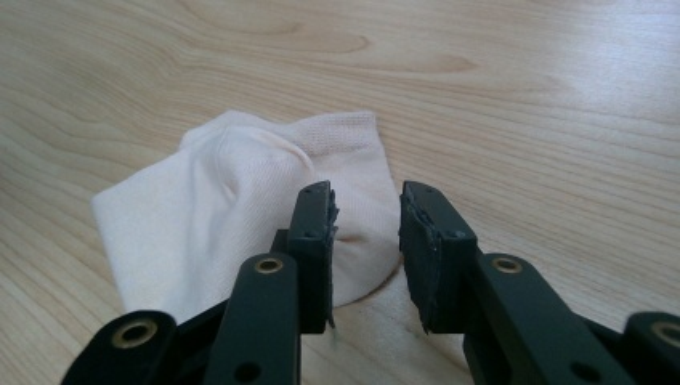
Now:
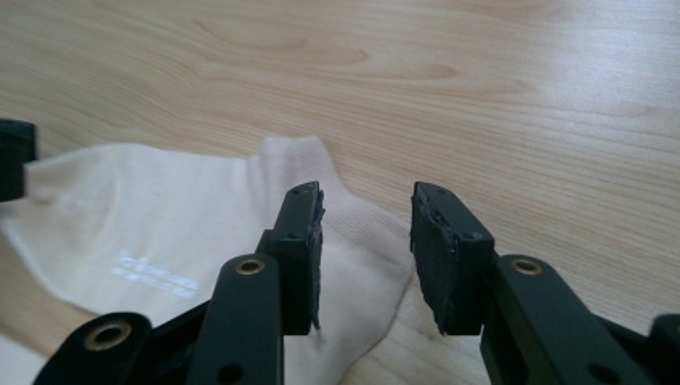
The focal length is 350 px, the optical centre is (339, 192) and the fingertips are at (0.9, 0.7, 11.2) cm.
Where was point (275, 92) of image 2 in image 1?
[261, 84]
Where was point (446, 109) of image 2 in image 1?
[460, 111]
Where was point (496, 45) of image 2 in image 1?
[522, 32]
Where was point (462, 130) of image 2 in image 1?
[479, 138]
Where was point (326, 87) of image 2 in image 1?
[320, 79]
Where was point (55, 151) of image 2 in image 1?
[15, 147]
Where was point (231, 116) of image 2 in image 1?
[210, 112]
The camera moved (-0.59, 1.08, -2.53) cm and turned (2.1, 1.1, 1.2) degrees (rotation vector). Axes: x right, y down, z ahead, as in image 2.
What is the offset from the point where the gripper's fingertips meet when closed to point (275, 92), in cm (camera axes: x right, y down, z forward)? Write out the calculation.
Same point in image 1: (261, 84)
Lens distortion: small
Corrected for the turn = (261, 84) rotated by (-2.1, -1.1, -1.2) degrees = (253, 99)
Shift in x = 253 - 275 = -22 px
Pixels from centre = 253 - 339 = -86 px
Depth = (focal length * move right - pixels from centre * move ahead) / shift = (350 * (-0.59) - (-86) * (-2.53)) / (-22) = (-206.5 - 217.58) / (-22) = -424.08 / (-22) = 19.3 cm
Right of the camera = (x - centre x) * depth / focal length = (275 - 339) * 19.3 / 350 = -3.5 cm
Down from the camera = (y - centre y) * depth / focal length = (92 - 192) * 19.3 / 350 = -5.5 cm
From the fingertips = (right, down, depth) - fingertips = (-3.5, -5.5, 19.3) - (0.9, 0.7, 11.2) = (-4.4, -6.2, 8.1) cm
Would the fingertips close on that exact spot? no
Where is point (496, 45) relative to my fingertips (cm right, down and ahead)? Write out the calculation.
Same point in image 1: (522, 32)
Lens distortion: small
Corrected for the turn = (522, 32) rotated by (-2.1, -1.1, -1.2) degrees = (508, 45)
Shift in x = 508 - 496 = 12 px
Pixels from centre = 508 - 339 = 169 px
Depth = (focal length * move right - pixels from centre * move ahead) / shift = (350 * (-0.59) - 169 * (-2.53)) / 12 = (-206.5 - (-427.57)) / 12 = 221.07 / 12 = 18.4 cm
Right of the camera = (x - centre x) * depth / focal length = (496 - 339) * 18.4 / 350 = 8.3 cm
Down from the camera = (y - centre y) * depth / focal length = (45 - 192) * 18.4 / 350 = -7.7 cm
From the fingertips = (right, down, depth) - fingertips = (8.3, -7.7, 18.4) - (0.9, 0.7, 11.2) = (7.4, -8.4, 7.2) cm
Would the fingertips close on that exact spot? no
